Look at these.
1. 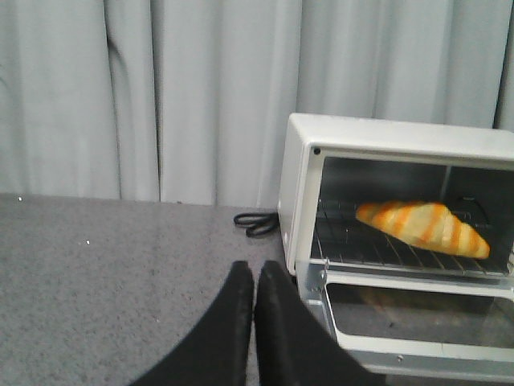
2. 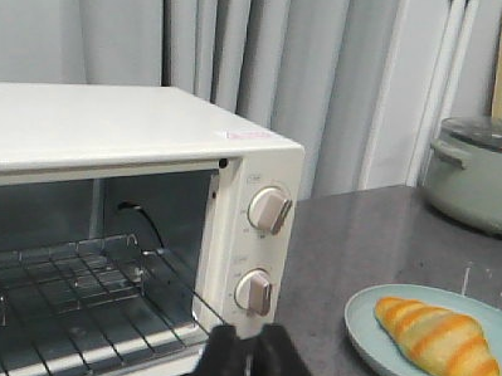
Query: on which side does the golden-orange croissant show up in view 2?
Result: right
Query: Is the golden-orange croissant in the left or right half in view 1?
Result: right
